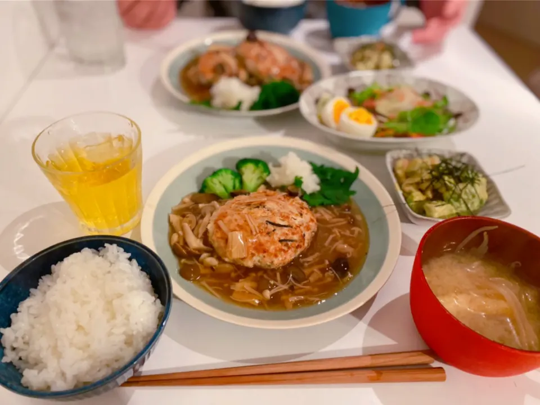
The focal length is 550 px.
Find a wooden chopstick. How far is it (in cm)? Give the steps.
Position in the image: (309, 378)
Edge pixels: (122, 385), (444, 374)
Apparent span = √((444 − 122)² + (385 − 374)²) = 322 px
Physical span ≈ 23.1 cm
Distance from the camera = focal length × physical span / apparent span = 550 × 23.1 / 322 = 39.5 cm
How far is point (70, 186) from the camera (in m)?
0.446
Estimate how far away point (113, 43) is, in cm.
70.5
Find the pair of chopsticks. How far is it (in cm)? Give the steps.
Position in the image: (309, 373)
Edge pixels: (124, 384), (441, 368)
Apparent span = √((441 − 124)² + (384 − 368)²) = 317 px
Physical span ≈ 22.9 cm
Distance from the camera = focal length × physical span / apparent span = 550 × 22.9 / 317 = 39.7 cm
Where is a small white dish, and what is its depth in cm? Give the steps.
Position in the image: (384, 82)
Edge pixels: (300, 106), (478, 111)
Apparent span = √((478 − 300)² + (111 − 106)²) = 178 px
Physical span ≈ 20.6 cm
Distance from the camera = focal length × physical span / apparent span = 550 × 20.6 / 178 = 63.7 cm
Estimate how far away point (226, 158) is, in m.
0.549
